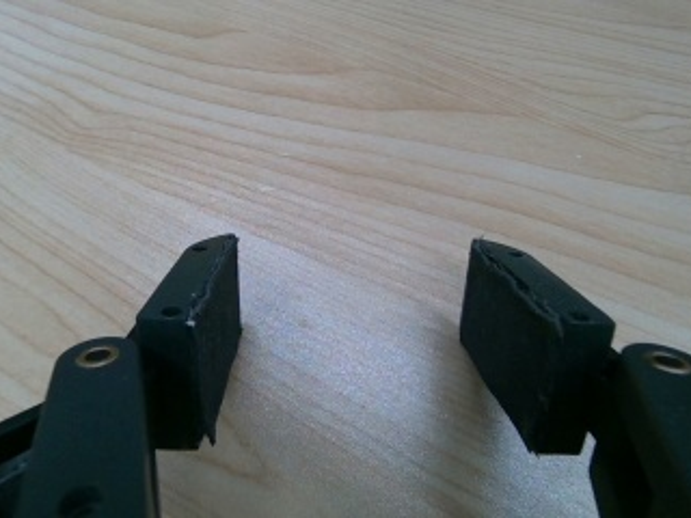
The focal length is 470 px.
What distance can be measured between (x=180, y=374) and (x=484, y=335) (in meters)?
0.052

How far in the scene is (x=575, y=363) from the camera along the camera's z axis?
66 millimetres

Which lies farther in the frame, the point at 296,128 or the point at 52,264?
the point at 296,128

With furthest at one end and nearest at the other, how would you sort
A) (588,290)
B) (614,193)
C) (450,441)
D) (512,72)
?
(512,72) → (614,193) → (588,290) → (450,441)

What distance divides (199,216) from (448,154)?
76mm

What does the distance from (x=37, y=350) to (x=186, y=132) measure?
7.6 centimetres

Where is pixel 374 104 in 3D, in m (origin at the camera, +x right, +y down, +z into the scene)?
(0.009, -0.051, 0.156)

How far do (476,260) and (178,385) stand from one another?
0.055 meters

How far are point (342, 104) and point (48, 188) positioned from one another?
93 mm

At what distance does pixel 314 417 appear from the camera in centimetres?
9.6

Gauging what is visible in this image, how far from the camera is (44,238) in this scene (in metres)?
0.116

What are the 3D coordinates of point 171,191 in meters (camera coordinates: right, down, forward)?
(-0.049, -0.019, 0.129)

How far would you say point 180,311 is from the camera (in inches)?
2.67

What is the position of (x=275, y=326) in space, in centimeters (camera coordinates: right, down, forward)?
(-1.6, 1.6, 10.7)

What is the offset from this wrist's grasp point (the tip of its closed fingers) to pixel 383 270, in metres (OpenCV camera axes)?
(0.008, -0.003, 0.005)

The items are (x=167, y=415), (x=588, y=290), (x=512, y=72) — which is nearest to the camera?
(x=167, y=415)

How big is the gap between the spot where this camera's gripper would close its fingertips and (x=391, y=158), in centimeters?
4.8

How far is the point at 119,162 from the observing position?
13.4 centimetres

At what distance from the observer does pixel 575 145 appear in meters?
0.150

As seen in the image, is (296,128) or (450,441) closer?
(450,441)

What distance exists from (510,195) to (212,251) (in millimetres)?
88

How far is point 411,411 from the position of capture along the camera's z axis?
0.098 meters

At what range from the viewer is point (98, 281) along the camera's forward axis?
110 millimetres

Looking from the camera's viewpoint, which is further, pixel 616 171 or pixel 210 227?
pixel 616 171

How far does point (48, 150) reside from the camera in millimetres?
135

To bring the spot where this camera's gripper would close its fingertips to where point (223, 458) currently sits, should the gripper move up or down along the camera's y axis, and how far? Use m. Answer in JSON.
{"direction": "down", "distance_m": 0.032}

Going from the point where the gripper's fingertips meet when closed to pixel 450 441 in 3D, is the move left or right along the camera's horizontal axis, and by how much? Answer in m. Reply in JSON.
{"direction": "right", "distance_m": 0.020}
